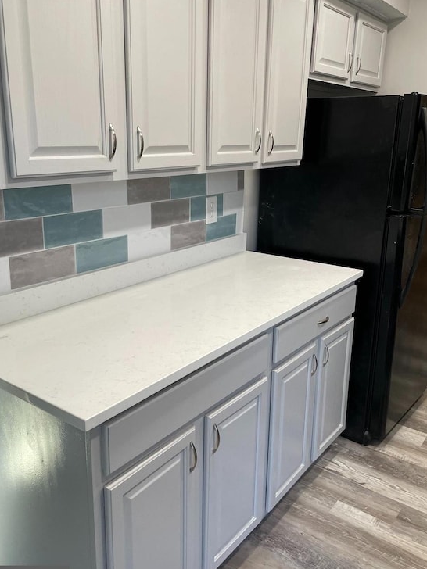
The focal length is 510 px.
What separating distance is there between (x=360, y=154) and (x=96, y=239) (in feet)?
4.00

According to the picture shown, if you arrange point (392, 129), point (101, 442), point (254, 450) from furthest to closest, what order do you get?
point (392, 129) → point (254, 450) → point (101, 442)

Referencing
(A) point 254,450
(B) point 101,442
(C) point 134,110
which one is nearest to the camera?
(B) point 101,442

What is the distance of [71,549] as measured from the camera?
49.2 inches

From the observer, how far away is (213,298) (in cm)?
182

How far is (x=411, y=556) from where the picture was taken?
6.16ft

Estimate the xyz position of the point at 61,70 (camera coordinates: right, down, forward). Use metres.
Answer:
(-0.38, -0.53, 1.25)

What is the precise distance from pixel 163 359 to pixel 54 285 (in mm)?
553

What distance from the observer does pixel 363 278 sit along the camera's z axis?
2334 mm

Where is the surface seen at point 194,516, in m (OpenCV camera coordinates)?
(-0.05, 0.66, 1.47)

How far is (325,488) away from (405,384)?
71 cm

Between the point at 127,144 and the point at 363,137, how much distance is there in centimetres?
119

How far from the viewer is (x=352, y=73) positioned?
2549mm

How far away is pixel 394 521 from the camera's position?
6.72 ft

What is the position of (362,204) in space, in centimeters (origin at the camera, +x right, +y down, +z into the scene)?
(67, -36, 227)

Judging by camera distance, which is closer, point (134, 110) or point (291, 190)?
point (134, 110)

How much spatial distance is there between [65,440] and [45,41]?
94 centimetres

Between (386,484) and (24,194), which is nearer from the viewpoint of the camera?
(24,194)

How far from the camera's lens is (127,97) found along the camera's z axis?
1440 mm

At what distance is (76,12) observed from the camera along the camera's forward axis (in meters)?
1.25

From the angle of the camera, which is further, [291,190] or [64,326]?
[291,190]

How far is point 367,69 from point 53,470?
2.48m

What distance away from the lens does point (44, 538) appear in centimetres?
132
